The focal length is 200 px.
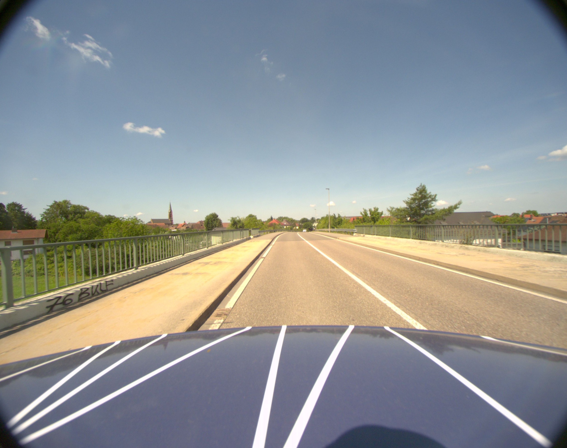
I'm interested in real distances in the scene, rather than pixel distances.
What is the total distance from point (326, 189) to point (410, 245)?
84.4ft

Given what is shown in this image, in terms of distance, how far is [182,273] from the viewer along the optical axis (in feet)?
21.4

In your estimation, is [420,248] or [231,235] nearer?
[420,248]

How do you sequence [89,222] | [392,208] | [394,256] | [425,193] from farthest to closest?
[89,222], [392,208], [425,193], [394,256]

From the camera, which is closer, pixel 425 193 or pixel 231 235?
pixel 231 235

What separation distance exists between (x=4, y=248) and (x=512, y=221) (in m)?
150

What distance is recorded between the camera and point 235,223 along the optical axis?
41512 millimetres

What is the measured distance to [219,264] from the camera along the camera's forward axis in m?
8.03

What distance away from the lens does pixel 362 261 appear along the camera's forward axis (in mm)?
8408

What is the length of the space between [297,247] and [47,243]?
341 feet

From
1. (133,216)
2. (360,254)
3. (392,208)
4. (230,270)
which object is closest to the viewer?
(230,270)

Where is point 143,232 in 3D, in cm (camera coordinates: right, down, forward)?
(-3057, 131, 4314)

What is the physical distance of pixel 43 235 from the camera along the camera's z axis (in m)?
58.0

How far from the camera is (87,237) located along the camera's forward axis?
74.2m

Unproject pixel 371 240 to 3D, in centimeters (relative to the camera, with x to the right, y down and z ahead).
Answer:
(712, 116, 1631)

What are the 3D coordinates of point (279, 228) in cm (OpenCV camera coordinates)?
(-176, 65, 6889)

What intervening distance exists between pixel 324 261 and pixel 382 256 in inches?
126

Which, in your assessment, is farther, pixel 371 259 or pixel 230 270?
pixel 371 259

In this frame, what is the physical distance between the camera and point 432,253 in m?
9.10

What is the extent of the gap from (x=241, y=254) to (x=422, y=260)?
26.8 ft

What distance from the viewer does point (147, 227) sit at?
4385 centimetres

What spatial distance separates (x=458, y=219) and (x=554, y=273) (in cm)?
4256

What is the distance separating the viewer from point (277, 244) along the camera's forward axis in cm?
1695
